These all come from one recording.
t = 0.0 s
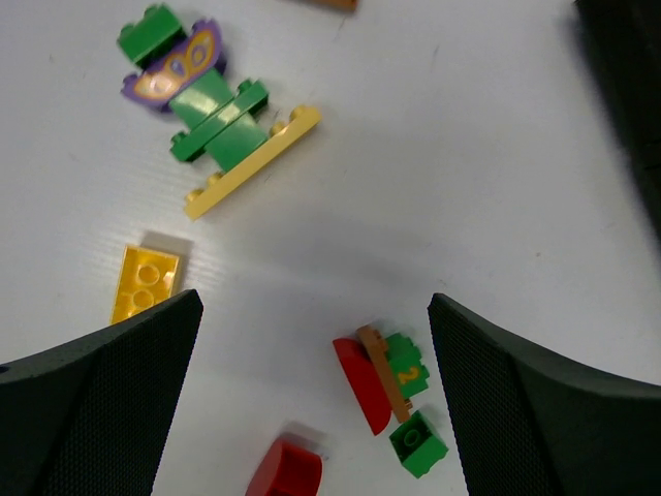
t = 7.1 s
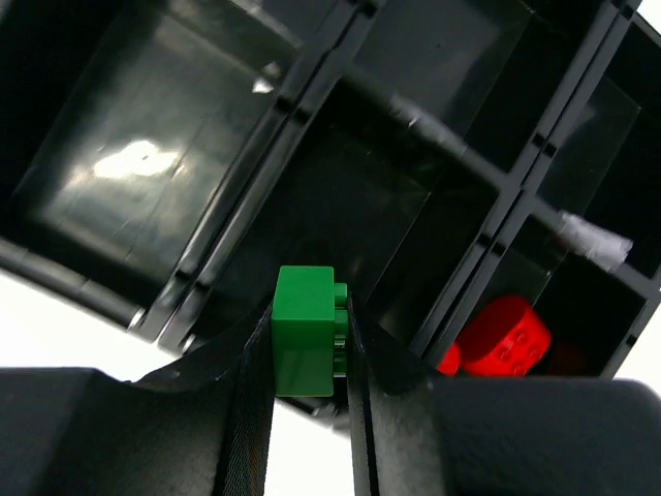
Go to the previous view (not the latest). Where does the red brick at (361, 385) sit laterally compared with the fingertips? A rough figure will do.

Probably 1 inch to the right.

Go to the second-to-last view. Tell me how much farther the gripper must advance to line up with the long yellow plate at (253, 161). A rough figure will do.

The long yellow plate at (253, 161): 4 inches.

